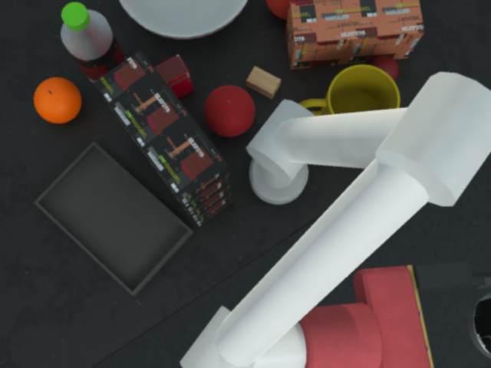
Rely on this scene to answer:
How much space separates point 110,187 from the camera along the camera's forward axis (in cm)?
83.0

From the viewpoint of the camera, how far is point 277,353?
55.3 cm

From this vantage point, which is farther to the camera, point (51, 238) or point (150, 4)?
point (150, 4)

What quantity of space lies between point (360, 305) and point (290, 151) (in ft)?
0.538

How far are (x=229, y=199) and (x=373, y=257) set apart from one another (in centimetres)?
80.0

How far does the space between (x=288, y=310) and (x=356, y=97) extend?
446 millimetres

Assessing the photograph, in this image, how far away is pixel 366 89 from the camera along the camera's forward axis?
2.753 ft

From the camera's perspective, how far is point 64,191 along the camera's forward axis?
83.0cm

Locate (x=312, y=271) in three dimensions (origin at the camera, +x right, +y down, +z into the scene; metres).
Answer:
(0.050, 0.065, 0.456)

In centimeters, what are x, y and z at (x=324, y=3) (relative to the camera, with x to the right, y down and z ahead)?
(10.2, -23.4, 78.9)

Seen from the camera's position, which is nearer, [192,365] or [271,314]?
[271,314]

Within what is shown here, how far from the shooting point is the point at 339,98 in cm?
85.2

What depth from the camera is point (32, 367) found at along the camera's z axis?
2.590 ft

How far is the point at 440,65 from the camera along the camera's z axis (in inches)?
34.03

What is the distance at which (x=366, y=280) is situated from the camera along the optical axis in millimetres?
604

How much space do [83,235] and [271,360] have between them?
37.0 cm

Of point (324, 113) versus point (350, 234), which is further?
point (324, 113)

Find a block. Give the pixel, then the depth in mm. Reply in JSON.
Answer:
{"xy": [263, 82], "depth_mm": 838}
